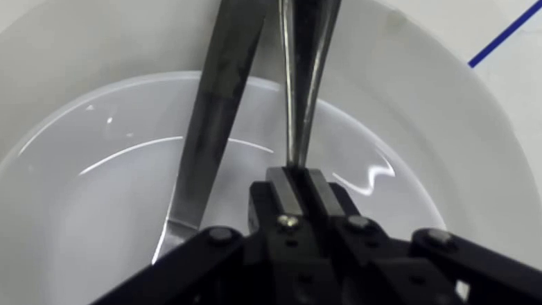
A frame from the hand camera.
Find which of the surface at 254,133 and the silver utensil handle @ 310,11 lies farther from the camera. Tell me briefly.
=> That would be the surface at 254,133.
Which has the larger distance to the camera, the surface at 295,194 or the surface at 61,242? Tell me briefly.
=> The surface at 61,242 is the more distant one.
depth of the silver knife @ 220,81
Roughly is fine. Tell me briefly.
=> The depth is 6 inches.
Depth of the surface at 195,195 from the viewer? Roughly is fine. Tell me briefly.
=> It's roughly 7 inches from the lens.
Could you work out the distance between the silver utensil handle @ 310,11 and the thin shiny strip @ 209,126? Roughly is fine. Tell me briefly.
=> About 2 inches apart.
need distance the silver knife @ 220,81 to the surface at 188,265
Roughly is fine. Tell me briefly.
=> About 3 inches apart.
